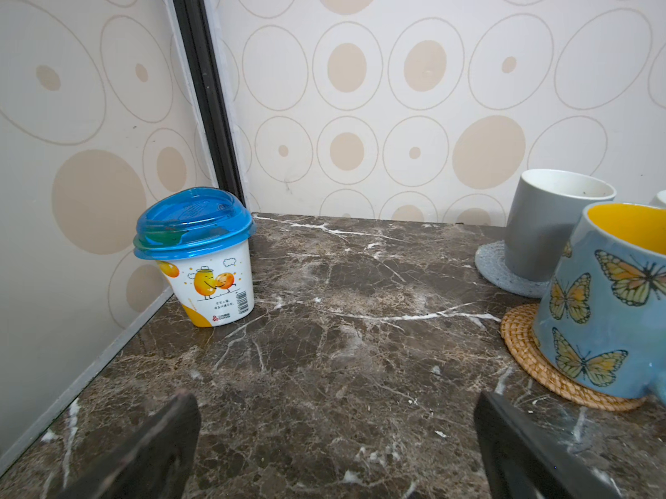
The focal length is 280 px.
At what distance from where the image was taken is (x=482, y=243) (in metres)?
0.399

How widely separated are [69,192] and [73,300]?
0.099 meters

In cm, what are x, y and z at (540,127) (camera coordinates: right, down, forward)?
(30.8, -16.9, 40.8)

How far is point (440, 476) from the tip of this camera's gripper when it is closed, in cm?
13.7

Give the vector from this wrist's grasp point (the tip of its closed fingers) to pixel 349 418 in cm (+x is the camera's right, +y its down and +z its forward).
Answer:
(1.2, 6.7, 11.6)

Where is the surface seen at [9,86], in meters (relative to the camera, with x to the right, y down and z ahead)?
(-0.259, -0.122, 0.230)

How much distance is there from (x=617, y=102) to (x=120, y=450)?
1.936 feet

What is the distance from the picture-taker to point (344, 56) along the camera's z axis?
1.336 ft

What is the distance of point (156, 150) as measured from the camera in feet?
1.238

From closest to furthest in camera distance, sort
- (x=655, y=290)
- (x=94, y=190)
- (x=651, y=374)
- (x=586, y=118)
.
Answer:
(x=655, y=290)
(x=651, y=374)
(x=94, y=190)
(x=586, y=118)

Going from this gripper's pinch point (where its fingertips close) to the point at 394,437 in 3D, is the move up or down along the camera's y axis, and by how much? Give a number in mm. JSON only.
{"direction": "down", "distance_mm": 74}

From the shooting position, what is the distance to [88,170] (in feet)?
0.963

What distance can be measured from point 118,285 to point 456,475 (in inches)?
14.78

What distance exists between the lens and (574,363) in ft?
0.683

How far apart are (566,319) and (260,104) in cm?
47.2

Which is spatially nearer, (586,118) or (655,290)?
(655,290)

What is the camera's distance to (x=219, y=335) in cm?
28.0

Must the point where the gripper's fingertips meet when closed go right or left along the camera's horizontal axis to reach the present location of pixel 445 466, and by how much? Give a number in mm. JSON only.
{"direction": "right", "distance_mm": 73}

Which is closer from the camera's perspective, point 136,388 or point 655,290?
point 655,290

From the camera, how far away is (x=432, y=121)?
429mm

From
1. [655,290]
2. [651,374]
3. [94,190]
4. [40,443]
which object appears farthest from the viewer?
[94,190]

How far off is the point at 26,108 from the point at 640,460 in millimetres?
523

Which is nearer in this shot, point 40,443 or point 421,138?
point 40,443

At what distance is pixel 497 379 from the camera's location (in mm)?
230

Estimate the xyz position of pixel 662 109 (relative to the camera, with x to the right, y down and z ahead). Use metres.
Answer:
(0.449, -0.179, 0.372)

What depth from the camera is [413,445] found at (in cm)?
19.2

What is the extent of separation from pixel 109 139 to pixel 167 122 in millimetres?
97
